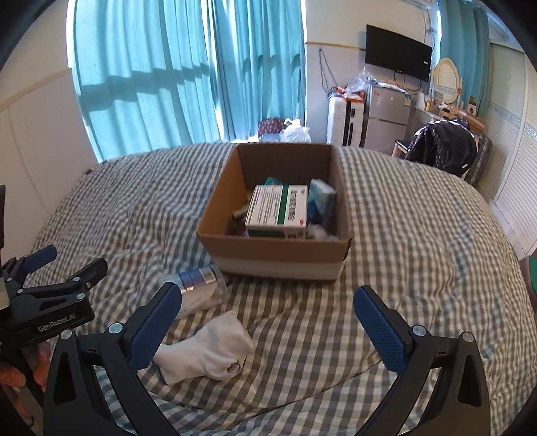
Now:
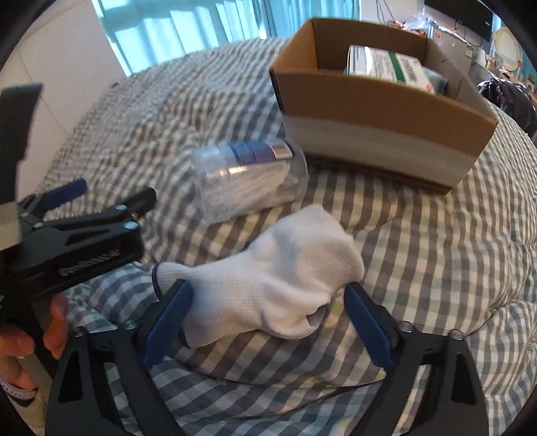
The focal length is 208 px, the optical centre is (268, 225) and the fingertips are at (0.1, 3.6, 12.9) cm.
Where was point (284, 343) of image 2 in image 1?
[219, 382]
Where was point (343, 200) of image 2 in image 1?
[252, 301]
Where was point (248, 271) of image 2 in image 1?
[195, 347]
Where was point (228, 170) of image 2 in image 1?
[180, 290]
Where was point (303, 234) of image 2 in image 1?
[221, 330]
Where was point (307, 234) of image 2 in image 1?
[223, 330]
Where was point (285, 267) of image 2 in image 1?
[213, 346]
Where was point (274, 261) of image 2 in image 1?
[208, 342]
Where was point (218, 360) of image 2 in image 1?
[185, 394]
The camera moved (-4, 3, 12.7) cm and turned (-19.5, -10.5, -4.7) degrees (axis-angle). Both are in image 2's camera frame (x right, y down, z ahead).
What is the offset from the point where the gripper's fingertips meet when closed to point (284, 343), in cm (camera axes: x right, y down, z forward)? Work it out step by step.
In image 1: (219, 382)
Lens distortion: too large to triangulate
Depth by eye: about 11.8 cm
Right of the camera: about 1.0 cm
Down from the camera: about 7.6 cm
From the fingertips = (right, down, depth) - fingertips = (1.0, 7.6, 11.8) - (0.1, 3.6, 12.9) = (0.9, 4.0, -1.1) cm
Would the fingertips close on that exact spot? no
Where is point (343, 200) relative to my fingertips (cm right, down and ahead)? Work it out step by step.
In image 1: (252, 301)
Lens distortion: too large to triangulate
Depth by eye: about 17.9 cm
Right of the camera: about 6.9 cm
Down from the camera: about -2.3 cm
From the fingertips = (right, down, depth) - fingertips = (6.9, -2.3, 17.9) - (0.1, 3.6, 12.9) = (6.8, -5.9, 5.0) cm
Would the fingertips close on that exact spot? no
